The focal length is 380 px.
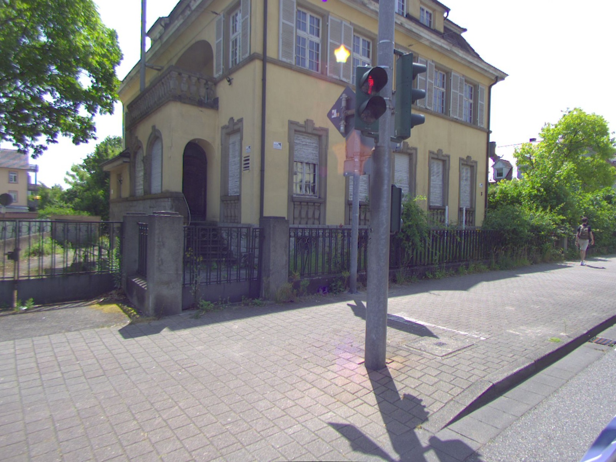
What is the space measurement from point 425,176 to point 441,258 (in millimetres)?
5853

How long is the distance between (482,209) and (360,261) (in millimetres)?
12658

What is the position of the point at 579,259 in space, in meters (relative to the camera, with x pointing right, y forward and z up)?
(11.59, 15.93, -1.18)

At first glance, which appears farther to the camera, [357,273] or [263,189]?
[263,189]

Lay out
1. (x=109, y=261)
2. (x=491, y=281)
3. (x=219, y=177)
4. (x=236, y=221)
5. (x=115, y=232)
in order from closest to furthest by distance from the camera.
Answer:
(x=115, y=232) → (x=109, y=261) → (x=491, y=281) → (x=236, y=221) → (x=219, y=177)

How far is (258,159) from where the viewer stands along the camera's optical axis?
1119cm

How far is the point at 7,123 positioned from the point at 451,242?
65.3ft

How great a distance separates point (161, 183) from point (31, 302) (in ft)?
23.9

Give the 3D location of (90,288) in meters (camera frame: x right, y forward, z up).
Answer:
(-3.90, 7.02, -1.00)

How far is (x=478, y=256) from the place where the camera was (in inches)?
470

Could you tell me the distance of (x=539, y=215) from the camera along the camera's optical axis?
1592 centimetres

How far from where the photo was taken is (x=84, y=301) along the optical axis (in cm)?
695

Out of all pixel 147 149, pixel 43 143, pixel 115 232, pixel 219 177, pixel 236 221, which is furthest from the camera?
pixel 43 143

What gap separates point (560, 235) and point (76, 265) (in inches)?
793

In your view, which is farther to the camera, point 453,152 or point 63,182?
point 63,182

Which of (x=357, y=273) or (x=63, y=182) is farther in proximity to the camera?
(x=63, y=182)

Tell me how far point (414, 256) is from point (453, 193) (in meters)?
8.66

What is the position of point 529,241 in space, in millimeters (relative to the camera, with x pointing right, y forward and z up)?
(8932, 15105, -391)

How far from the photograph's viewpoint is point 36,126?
1556cm

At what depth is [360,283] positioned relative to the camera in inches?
308

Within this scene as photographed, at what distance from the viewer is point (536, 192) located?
1867 centimetres

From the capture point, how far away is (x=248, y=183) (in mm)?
11371

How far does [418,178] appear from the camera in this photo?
1568 cm
